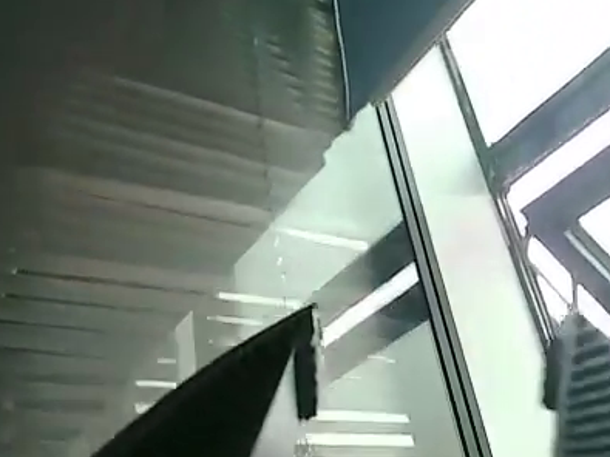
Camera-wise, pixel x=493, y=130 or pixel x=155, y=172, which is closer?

pixel x=155, y=172

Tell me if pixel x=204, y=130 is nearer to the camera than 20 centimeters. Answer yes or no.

No

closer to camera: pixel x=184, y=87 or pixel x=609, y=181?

pixel x=184, y=87

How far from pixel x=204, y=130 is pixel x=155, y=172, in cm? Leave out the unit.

5.2

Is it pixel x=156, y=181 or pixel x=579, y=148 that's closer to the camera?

pixel x=156, y=181

